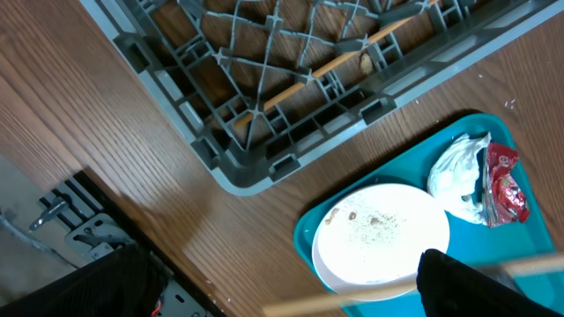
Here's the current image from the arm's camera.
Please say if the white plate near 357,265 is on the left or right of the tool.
Should be right.
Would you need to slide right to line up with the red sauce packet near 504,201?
Yep.
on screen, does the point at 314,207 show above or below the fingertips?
The point at 314,207 appears above the fingertips in the image.
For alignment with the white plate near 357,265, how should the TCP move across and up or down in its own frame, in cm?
The in-plane displacement from the gripper axis to the white plate near 357,265 amounts to 10.7 cm right and 24.3 cm down.
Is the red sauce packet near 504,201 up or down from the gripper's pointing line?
For pointing at the red sauce packet near 504,201, the required vertical shift in the gripper frame is down.
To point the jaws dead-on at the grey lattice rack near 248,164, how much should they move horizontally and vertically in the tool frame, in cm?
The gripper should go 3.6 cm left and 6.5 cm down.
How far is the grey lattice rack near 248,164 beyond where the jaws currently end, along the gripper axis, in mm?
198 mm.
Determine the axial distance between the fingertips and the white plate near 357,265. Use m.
That'd be 0.229 m.
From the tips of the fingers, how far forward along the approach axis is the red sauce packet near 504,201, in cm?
About 24.2 cm, forward only.
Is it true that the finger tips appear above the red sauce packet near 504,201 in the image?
Nope.
